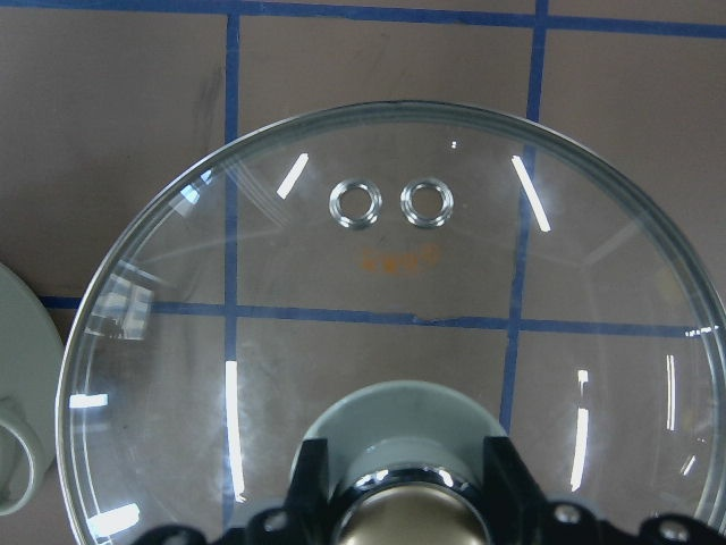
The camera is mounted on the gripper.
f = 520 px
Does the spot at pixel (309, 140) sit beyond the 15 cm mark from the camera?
Yes
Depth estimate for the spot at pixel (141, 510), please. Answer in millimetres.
Roughly 201 mm
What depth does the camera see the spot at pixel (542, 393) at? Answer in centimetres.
Roughly 43.5 cm
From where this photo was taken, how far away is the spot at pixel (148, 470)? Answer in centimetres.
Roughly 20.5 cm
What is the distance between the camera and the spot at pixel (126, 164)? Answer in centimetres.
Roughly 41.8 cm
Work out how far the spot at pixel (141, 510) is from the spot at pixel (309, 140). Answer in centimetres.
Roughly 15.5 cm
